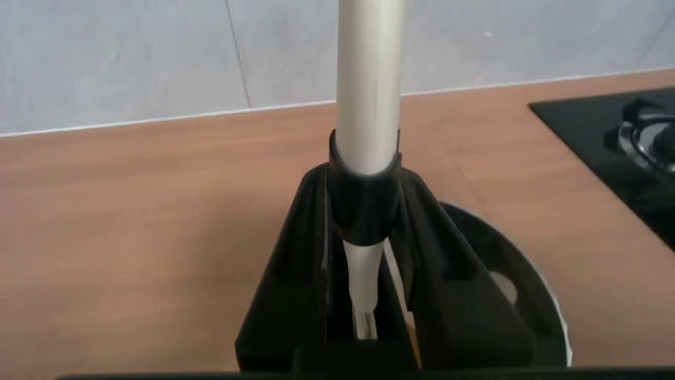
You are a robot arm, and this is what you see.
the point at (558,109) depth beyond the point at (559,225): 12.5 centimetres.
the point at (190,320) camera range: 35.0 centimetres.
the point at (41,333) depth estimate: 33.6 centimetres.
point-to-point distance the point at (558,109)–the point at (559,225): 23.3 centimetres.
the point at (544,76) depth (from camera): 66.4 centimetres.
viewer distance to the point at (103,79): 57.1 centimetres.
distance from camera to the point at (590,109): 54.8 centimetres.
